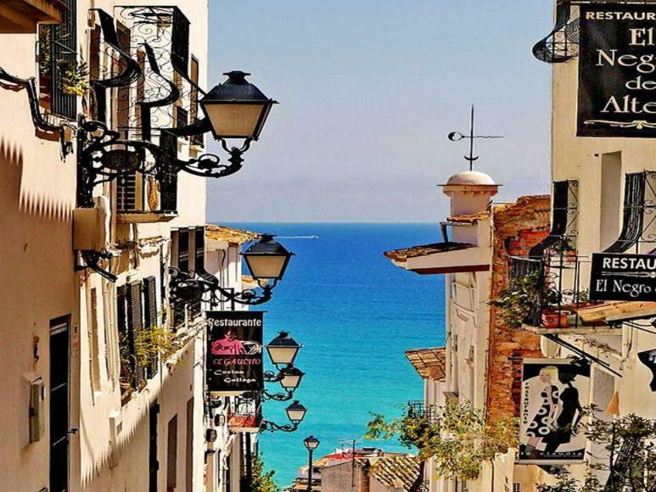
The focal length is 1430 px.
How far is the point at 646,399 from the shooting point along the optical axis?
16.8m

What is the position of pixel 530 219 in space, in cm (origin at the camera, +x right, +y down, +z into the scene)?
(372, -49, 2605)

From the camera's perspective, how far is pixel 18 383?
33.9 feet

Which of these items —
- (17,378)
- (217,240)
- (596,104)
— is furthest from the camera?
(217,240)

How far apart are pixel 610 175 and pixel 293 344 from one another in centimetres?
606

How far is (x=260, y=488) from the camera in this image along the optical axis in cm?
3228

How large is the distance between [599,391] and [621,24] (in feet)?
32.0

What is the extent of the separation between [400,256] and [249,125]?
1764 cm

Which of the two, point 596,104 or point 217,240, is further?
point 217,240

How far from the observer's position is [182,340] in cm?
1870

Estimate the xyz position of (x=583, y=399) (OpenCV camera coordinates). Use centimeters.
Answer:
(393, 236, 2190)

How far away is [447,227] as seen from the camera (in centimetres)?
3078

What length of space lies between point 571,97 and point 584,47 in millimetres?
10196

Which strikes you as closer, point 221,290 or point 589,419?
point 221,290

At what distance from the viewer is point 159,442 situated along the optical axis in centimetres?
1914

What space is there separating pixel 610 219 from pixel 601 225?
18 centimetres

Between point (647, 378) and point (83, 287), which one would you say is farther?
point (647, 378)

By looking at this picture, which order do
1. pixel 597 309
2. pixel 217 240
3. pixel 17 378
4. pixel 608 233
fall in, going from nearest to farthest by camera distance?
pixel 17 378
pixel 597 309
pixel 608 233
pixel 217 240

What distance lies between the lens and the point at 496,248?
84.2 ft

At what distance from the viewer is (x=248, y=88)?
10.6 meters

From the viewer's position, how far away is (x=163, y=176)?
47.3 feet

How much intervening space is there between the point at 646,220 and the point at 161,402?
676 cm

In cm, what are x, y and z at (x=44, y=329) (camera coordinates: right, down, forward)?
(-222, 66, 1133)
